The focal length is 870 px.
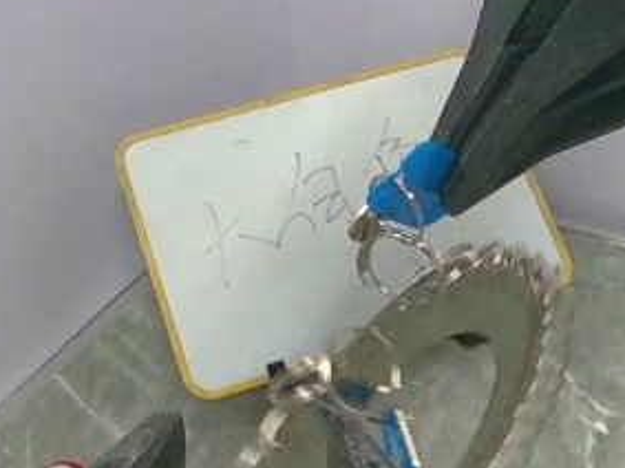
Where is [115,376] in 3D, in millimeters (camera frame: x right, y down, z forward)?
(-153, 111, 661)

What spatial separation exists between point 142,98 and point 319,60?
210 mm

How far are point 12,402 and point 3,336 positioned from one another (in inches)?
2.07

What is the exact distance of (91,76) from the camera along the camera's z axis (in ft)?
2.23

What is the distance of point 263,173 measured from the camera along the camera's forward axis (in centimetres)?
66.2

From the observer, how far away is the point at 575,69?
18.2cm

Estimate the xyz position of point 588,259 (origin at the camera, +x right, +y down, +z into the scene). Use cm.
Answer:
(22.4, 2.2, 70.9)

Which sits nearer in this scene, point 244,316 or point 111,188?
point 244,316

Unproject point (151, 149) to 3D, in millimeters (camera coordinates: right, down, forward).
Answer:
(-122, -63, 660)

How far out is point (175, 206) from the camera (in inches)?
25.39

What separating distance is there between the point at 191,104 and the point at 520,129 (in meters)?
0.61

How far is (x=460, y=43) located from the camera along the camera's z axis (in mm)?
776

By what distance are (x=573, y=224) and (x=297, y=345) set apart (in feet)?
0.96

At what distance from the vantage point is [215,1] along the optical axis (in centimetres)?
77.1

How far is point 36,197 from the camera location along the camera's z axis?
2.178ft

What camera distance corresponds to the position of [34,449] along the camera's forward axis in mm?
609

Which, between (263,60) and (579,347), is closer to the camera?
(579,347)

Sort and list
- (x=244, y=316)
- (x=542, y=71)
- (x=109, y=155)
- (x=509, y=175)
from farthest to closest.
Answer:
(x=109, y=155), (x=244, y=316), (x=509, y=175), (x=542, y=71)

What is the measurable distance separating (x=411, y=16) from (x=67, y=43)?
0.30 meters

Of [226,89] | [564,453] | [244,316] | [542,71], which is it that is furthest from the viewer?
[226,89]

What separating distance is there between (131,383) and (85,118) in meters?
0.21

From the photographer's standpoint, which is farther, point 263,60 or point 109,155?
point 263,60

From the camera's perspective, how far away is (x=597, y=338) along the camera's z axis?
2.080 feet
